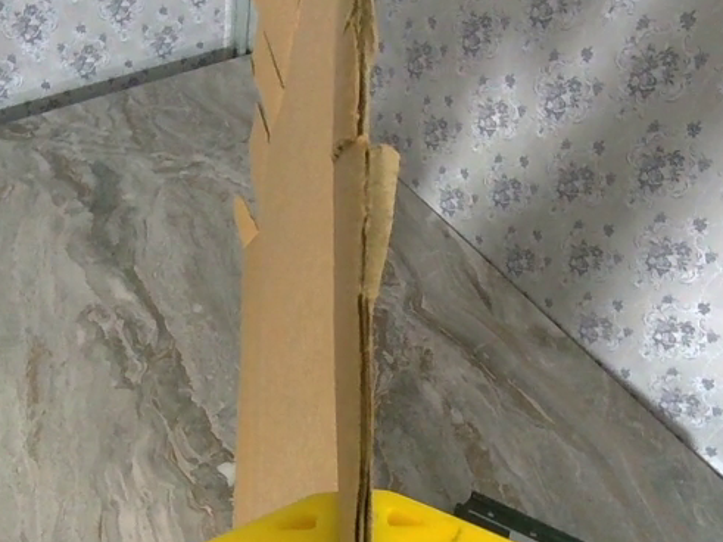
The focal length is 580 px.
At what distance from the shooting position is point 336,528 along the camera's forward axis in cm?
7.6

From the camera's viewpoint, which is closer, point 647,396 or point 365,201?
point 365,201

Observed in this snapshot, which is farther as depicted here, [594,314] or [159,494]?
[594,314]

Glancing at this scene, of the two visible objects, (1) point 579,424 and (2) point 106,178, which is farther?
(2) point 106,178

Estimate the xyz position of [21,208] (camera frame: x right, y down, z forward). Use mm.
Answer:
(-378, -70, 630)

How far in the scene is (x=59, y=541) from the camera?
0.44 metres

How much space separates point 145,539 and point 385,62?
58.8 cm

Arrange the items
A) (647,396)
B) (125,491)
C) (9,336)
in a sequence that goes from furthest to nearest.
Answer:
1. (647,396)
2. (9,336)
3. (125,491)

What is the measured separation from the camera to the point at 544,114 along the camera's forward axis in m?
0.60

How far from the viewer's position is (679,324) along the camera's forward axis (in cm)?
58.3

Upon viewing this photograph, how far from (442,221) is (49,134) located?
506 mm

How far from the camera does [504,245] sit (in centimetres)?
70.9

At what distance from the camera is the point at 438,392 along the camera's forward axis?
60.1 centimetres

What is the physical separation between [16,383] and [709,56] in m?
0.65

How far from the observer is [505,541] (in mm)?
71

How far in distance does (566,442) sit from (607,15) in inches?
16.14

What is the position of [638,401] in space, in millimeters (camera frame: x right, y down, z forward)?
(315, 149, 651)

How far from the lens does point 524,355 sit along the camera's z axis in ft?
2.15

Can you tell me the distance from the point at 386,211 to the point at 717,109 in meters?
0.51

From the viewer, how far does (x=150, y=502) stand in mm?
472

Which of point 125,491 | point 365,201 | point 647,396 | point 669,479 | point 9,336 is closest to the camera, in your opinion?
point 365,201

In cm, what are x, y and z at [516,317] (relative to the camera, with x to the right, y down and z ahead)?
(18.4, 5.6, 68.9)

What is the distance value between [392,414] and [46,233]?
0.42 metres
